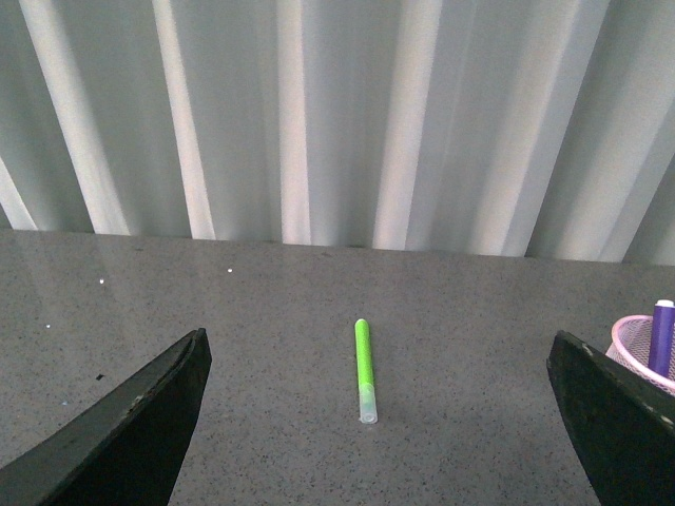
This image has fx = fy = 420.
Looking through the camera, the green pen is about 0.445 metres away.
